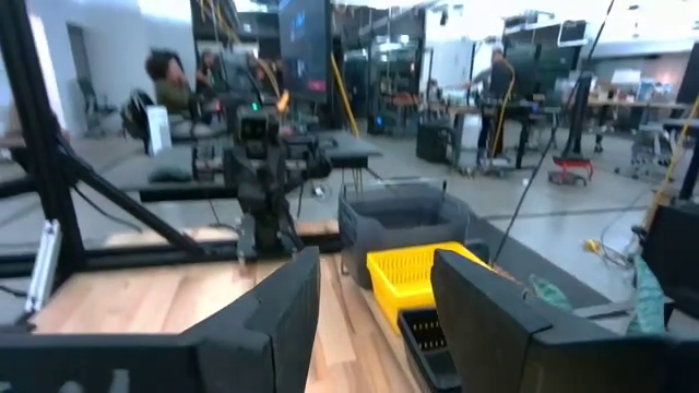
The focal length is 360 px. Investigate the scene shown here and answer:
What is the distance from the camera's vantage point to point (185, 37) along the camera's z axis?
4113 millimetres

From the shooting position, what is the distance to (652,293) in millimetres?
249

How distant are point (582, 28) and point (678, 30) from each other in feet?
2.855

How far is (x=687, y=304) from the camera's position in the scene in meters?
1.804

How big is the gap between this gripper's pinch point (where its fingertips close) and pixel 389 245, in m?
0.436

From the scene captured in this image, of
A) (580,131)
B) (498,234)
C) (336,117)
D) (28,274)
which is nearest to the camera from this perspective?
(28,274)

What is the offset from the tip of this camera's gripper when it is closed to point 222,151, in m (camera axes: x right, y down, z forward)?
(-0.203, -0.090, 0.434)

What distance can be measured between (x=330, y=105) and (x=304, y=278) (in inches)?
38.31

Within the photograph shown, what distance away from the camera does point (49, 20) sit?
3694 mm

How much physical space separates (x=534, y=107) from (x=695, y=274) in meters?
2.146

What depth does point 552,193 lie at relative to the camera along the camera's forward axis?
3354mm

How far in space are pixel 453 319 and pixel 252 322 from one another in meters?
0.056

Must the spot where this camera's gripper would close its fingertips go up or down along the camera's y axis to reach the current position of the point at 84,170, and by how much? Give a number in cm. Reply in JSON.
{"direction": "up", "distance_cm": 6.5}

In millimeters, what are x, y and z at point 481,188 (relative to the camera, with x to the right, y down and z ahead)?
(1252, -89, 3337)

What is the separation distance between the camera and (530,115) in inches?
139.70

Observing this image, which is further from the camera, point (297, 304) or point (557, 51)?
point (557, 51)

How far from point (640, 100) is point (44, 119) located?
463.3 centimetres

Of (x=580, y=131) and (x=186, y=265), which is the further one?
(x=580, y=131)

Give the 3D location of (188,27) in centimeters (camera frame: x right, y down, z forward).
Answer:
(-186.1, -198.1, 410.2)

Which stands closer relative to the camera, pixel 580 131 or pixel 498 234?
pixel 498 234

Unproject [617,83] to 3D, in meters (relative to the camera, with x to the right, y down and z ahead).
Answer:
(2.787, -1.182, 3.630)

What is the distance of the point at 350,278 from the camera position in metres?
0.668

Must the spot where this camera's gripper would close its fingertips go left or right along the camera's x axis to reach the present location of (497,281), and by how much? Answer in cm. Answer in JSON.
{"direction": "right", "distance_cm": 2.4}

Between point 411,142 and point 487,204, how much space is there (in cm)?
193.2

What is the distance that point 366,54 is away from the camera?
4.435 metres

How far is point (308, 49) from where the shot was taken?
3.480 feet

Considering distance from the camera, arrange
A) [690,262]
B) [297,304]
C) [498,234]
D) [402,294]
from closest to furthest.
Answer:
[297,304], [402,294], [690,262], [498,234]
